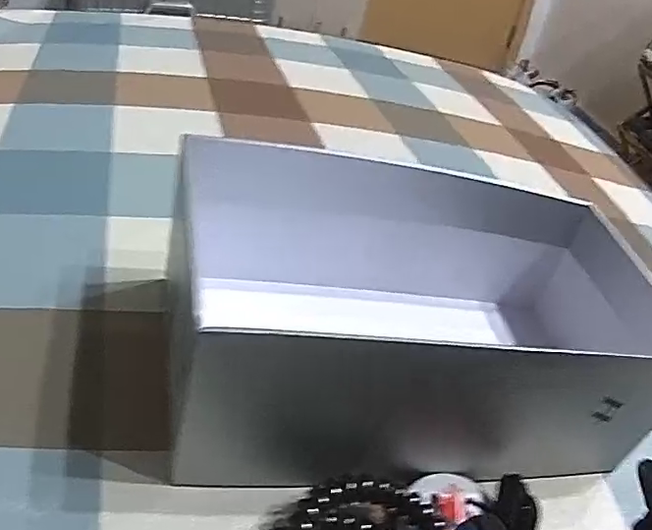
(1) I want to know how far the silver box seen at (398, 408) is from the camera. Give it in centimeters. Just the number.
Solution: 16.4
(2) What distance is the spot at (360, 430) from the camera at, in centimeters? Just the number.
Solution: 16.7
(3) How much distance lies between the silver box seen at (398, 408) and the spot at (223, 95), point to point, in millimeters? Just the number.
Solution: 295
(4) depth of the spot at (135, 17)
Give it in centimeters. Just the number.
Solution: 51.7
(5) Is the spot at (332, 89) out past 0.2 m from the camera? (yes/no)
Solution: yes
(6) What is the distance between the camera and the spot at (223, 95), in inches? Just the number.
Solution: 15.7
